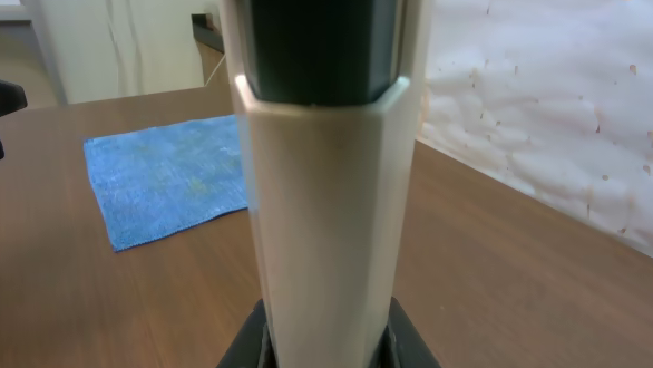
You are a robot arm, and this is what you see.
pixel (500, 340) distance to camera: 300 millimeters
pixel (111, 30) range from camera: 1329 millimeters
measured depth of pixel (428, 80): 598 millimeters
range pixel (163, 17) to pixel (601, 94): 1505 millimeters
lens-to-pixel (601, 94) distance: 409 millimeters
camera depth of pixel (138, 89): 1473 millimeters
